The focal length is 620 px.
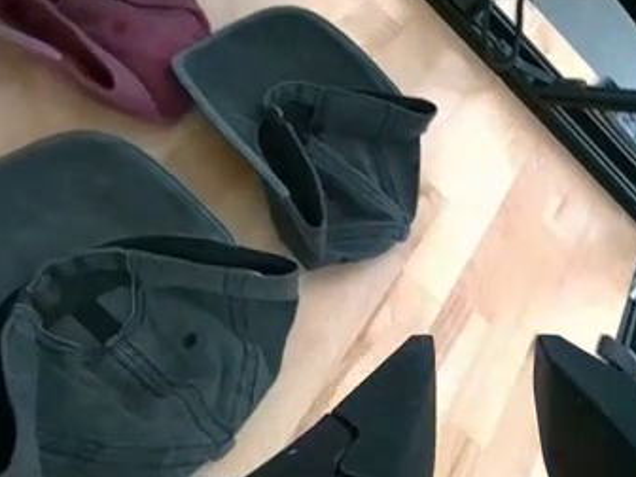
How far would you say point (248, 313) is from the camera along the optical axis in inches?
16.03

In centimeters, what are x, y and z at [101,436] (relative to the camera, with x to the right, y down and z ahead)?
(-11.3, 10.6, 34.8)

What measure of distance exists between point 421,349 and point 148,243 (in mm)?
313

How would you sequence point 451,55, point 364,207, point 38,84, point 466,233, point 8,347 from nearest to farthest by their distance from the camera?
point 8,347 → point 38,84 → point 364,207 → point 466,233 → point 451,55

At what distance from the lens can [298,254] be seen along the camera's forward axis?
0.448 meters

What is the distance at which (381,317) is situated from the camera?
19.13 inches

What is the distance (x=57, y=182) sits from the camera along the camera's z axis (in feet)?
1.287

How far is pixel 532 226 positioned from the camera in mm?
618

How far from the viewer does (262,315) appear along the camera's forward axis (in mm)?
411

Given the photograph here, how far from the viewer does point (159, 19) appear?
1.546 ft

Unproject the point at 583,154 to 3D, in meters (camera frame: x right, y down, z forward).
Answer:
(0.322, -0.103, 0.703)

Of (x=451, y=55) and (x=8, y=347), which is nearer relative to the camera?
(x=8, y=347)

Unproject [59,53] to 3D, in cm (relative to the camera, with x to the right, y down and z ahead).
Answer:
(-15.2, -11.1, 40.1)

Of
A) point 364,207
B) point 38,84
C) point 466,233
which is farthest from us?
point 466,233

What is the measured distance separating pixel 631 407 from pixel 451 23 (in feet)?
2.246

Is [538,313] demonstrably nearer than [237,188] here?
No

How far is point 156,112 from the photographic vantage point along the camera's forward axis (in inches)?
17.18

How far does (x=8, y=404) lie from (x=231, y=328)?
0.434ft

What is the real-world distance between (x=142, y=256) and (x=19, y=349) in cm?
8.0

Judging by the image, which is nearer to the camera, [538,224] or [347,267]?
[347,267]

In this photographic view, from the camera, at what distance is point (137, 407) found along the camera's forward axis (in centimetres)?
35.8

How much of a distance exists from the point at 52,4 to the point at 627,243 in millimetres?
620

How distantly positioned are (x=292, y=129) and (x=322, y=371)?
0.177 metres
